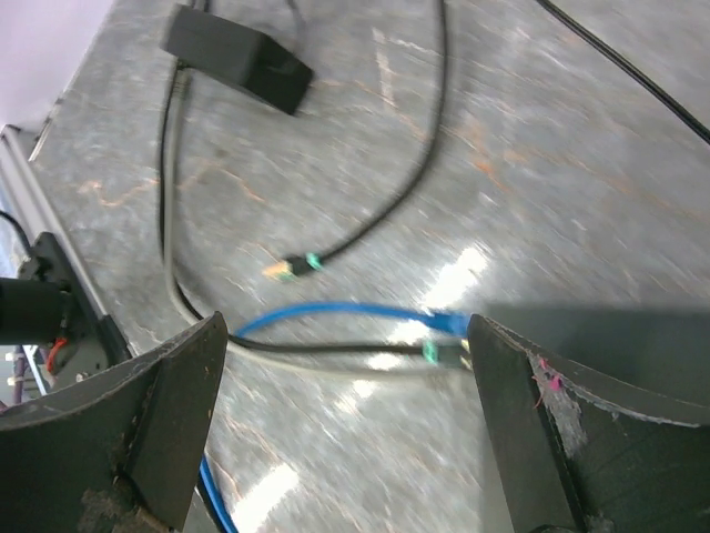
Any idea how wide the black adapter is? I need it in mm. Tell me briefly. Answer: The black adapter: about 38 mm.
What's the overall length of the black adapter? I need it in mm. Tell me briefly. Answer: Looks like 114 mm.
